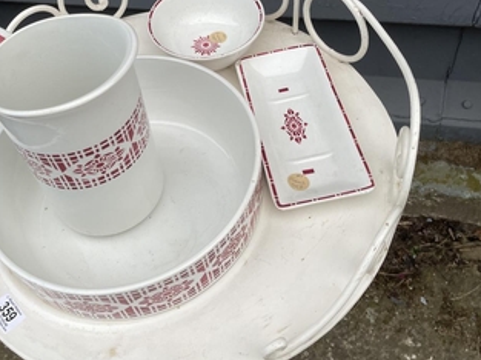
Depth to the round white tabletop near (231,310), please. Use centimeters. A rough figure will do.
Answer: 87 cm
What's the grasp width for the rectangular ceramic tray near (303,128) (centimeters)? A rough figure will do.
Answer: 11 cm
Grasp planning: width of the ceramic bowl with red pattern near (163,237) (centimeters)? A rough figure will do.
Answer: 32 cm
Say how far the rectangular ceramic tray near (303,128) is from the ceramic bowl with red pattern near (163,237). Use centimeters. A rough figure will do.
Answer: 23 cm
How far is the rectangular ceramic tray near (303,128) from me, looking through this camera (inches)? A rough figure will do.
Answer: 41 in
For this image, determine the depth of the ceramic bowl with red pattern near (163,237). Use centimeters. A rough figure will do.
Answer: 92 cm
